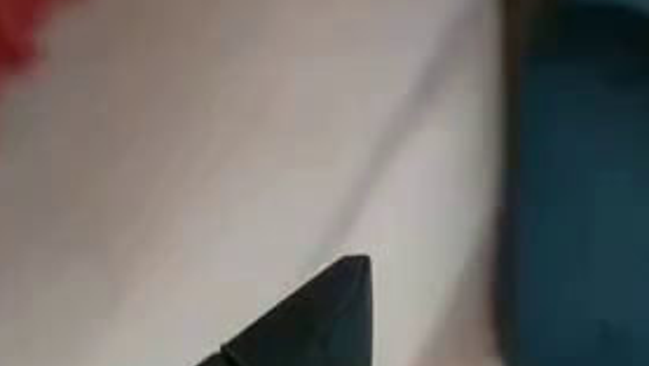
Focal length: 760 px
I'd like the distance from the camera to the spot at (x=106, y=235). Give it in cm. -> 26.3 cm
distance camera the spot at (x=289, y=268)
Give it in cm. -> 26.4 cm
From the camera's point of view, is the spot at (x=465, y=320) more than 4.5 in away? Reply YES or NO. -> YES
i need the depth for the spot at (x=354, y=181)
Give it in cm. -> 27.3 cm
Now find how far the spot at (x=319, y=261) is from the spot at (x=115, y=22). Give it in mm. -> 111 mm
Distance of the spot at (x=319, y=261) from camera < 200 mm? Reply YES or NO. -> NO
